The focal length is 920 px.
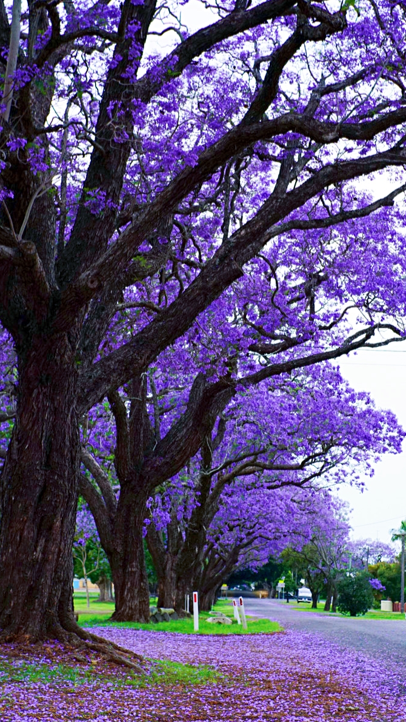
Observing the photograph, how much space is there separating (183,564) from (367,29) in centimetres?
1961

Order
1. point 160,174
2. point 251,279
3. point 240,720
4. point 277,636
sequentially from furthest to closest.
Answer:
point 277,636, point 251,279, point 160,174, point 240,720

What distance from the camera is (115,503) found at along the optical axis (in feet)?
67.6

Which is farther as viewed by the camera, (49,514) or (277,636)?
(277,636)

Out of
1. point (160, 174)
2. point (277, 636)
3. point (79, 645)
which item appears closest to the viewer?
point (79, 645)

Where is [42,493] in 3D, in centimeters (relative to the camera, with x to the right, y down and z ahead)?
(-193, 159, 1107)

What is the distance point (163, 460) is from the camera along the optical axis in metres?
18.6

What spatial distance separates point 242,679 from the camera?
11.6m

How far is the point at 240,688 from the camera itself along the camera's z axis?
10.6m

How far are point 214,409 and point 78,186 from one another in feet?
18.2

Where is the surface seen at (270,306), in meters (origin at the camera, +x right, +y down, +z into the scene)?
(1.31, -1.05, 17.82)

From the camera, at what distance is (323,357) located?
57.0 ft

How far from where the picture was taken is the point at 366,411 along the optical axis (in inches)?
952

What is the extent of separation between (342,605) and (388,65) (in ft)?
150

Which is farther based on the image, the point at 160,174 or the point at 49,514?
the point at 160,174

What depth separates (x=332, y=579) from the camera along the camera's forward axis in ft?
206

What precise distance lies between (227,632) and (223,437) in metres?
5.77

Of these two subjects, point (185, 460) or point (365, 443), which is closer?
point (185, 460)

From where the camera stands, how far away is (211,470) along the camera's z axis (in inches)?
963

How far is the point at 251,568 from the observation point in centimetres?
6220

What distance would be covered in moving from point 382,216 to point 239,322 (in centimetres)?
348

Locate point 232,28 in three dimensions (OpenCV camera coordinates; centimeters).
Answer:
(37, -410, 1135)

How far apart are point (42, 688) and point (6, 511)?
110 inches
